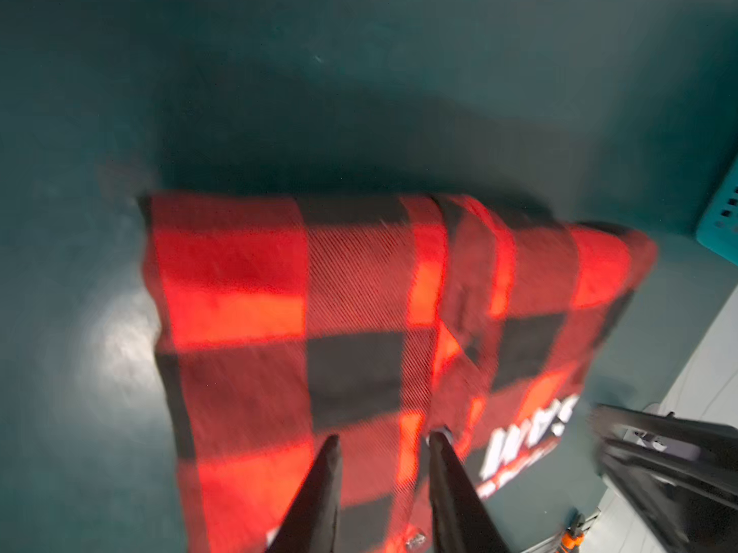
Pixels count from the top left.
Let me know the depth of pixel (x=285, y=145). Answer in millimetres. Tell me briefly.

Depth: 136 mm.

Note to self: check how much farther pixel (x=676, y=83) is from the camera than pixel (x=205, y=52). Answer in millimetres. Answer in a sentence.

My estimate is 103 mm.

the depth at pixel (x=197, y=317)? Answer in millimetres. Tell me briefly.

Somewhere near 98 mm.

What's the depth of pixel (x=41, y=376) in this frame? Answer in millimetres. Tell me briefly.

Close to 137 mm.

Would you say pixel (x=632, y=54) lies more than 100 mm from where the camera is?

Yes

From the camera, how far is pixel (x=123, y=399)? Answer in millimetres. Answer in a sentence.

It's 154 mm away.

